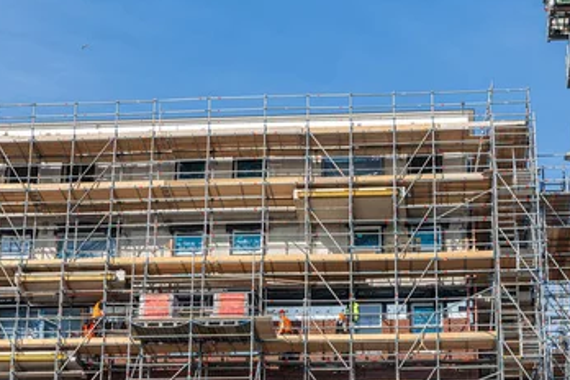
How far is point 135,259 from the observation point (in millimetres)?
51456

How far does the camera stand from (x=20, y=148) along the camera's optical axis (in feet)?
179

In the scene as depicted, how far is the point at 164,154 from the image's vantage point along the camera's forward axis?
54508 mm

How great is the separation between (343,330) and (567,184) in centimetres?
988

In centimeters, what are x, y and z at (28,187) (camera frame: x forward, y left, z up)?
(5285, 852, 8)

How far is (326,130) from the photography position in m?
53.2

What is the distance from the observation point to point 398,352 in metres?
49.9

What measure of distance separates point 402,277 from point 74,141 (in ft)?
38.9

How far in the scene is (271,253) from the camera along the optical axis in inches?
2070

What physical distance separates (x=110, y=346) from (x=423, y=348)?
996 centimetres

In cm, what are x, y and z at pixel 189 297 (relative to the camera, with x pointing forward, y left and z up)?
(5212, 314, -352)

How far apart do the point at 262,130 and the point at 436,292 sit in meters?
8.78

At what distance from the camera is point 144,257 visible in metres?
51.3

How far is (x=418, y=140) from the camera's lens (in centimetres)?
5322

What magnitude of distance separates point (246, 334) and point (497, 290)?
7.97 metres

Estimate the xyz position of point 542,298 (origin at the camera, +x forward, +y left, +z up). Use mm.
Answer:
(51127, -8305, -3506)

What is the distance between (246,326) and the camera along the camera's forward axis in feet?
162

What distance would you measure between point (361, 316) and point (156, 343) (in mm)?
6641
